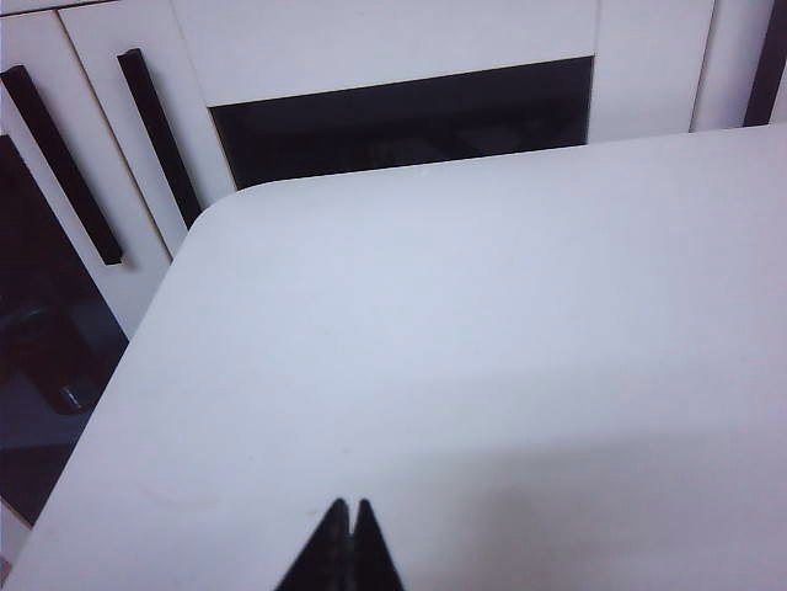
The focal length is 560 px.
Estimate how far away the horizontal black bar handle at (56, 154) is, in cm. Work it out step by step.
Real size ~ 14.9 cm
Edge pixels: (10, 68), (115, 264)
Size in pixels = sqrt((115 - 10)**2 + (264 - 68)**2) = 222 px
Distance = focal length * real size / size in pixels = 560 * 14.9 / 222 = 37.6 cm
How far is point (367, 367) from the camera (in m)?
0.238
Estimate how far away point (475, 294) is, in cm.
26.6
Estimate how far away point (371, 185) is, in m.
0.360
